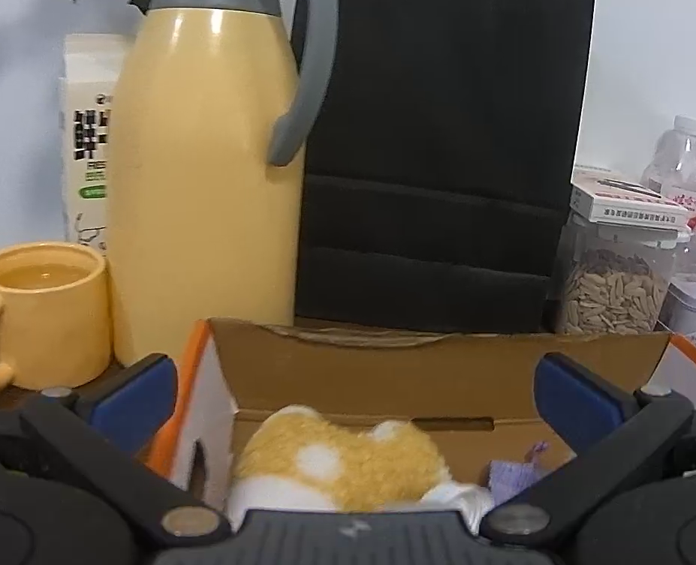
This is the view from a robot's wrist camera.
the spot at <443, 449> range from camera (metres)	0.340
the spot at <251, 535> z distance from camera (metres)	0.060
nearest to cam (the spot at <31, 271>|the spot at <411, 488>)	spot at <411, 488>
the spot at <251, 535> distance from the spot at <443, 449> (metres)	0.299
the spot at <31, 271>–the spot at <303, 309> distance (metres)	0.239
